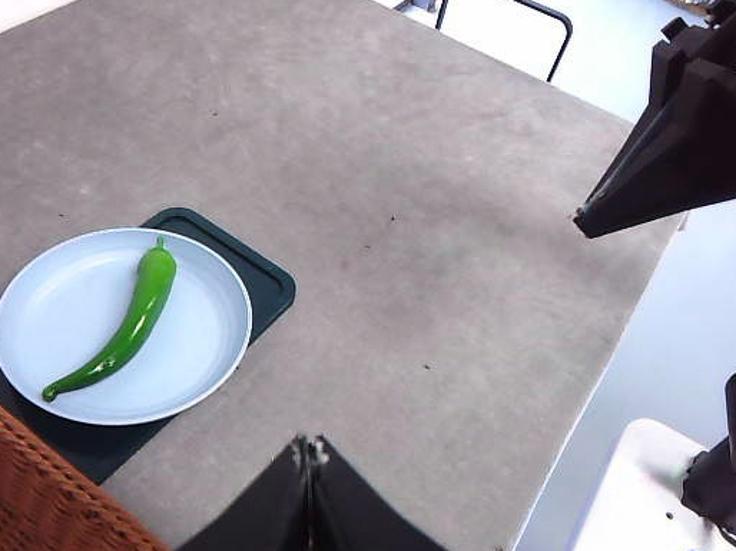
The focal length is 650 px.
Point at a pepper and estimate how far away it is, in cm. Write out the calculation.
Pixel: (116, 339)
Endpoints: (76, 390), (174, 257)
Apparent size = √((174 − 76)² + (390 − 257)²) = 165 px
Physical size ≈ 14.4 cm
Depth = focal length × physical size ÷ apparent size = 650 × 14.4 ÷ 165 = 56.7 cm
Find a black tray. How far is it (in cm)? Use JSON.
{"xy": [258, 276], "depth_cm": 60.0}
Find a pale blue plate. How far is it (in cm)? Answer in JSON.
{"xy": [43, 289], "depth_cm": 55.3}
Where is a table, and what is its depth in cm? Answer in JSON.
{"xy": [414, 198], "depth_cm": 70.0}
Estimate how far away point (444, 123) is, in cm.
78.6
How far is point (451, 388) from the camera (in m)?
0.556
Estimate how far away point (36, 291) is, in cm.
54.9
